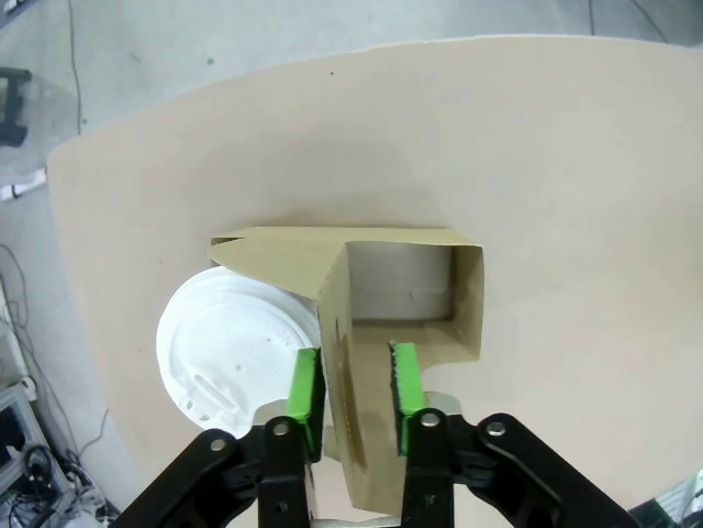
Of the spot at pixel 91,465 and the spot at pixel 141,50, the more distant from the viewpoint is the spot at pixel 91,465.
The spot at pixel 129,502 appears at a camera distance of 137.4 cm.
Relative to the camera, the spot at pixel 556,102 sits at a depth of 32.0 cm.
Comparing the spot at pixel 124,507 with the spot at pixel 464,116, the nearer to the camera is the spot at pixel 464,116.
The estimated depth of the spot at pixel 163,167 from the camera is 33.6 cm.
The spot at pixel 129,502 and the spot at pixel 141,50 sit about 184.7 cm from each other.
